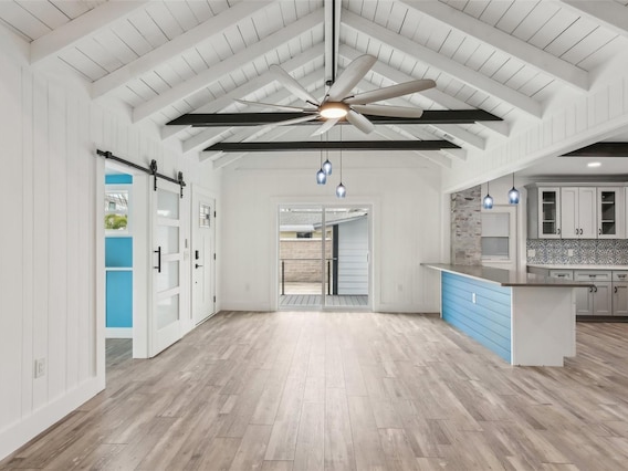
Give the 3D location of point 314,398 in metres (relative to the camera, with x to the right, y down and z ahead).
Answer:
(0.01, 1.40, 3.21)

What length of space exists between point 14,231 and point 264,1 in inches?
102

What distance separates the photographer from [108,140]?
3582 mm

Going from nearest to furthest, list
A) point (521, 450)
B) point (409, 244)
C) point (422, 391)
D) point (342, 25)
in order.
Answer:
1. point (521, 450)
2. point (422, 391)
3. point (342, 25)
4. point (409, 244)

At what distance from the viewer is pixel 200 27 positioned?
10.6ft

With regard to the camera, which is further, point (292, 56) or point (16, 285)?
point (292, 56)

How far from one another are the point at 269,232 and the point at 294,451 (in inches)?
201

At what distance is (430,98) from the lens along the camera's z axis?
461 cm

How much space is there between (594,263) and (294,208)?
5.69 meters

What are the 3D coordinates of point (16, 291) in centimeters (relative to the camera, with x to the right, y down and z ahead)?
(-197, 37, 247)

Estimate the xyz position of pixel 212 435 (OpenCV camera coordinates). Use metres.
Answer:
(-0.70, 1.39, 2.60)

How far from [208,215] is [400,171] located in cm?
367

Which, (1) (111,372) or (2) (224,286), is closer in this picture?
(1) (111,372)

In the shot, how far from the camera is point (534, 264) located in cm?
697

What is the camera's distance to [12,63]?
246cm

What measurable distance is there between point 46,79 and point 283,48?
7.91 ft

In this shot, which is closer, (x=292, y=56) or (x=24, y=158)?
(x=24, y=158)

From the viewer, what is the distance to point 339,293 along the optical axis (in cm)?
805

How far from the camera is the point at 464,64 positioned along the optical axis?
3785 mm

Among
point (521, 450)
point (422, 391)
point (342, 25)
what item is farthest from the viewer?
point (342, 25)

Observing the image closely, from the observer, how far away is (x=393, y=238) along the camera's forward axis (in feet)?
23.5

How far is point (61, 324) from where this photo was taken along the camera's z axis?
9.55 feet

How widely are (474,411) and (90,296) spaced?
3358 mm
